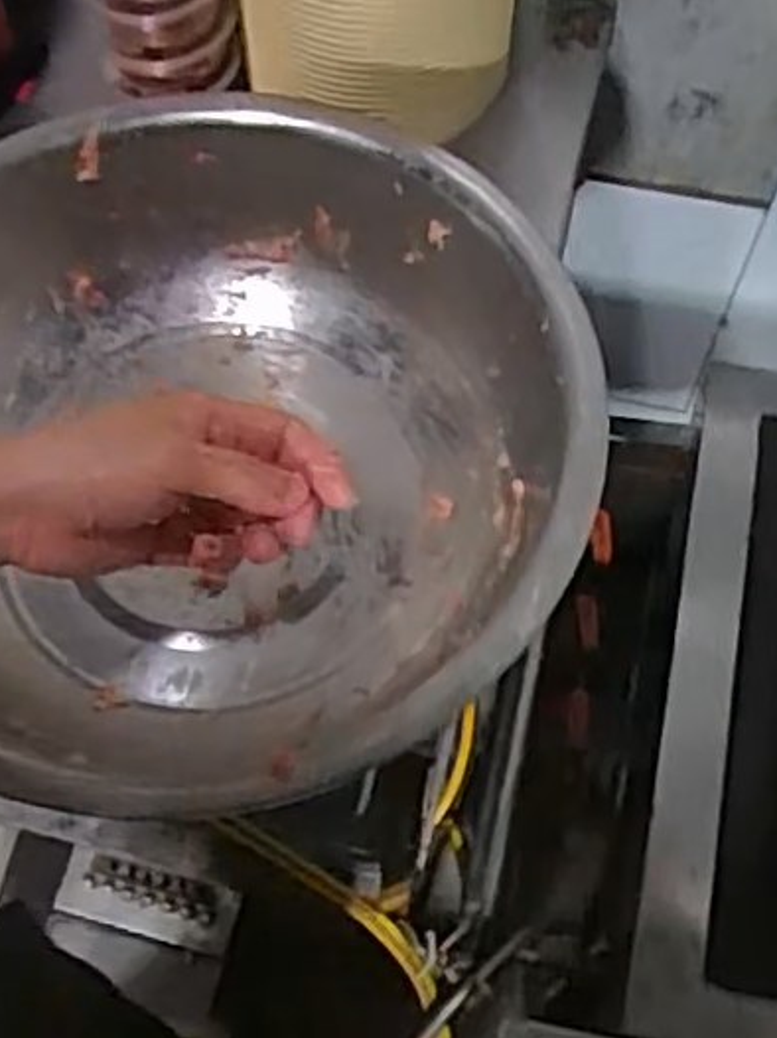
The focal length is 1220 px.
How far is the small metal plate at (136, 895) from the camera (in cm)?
126.1
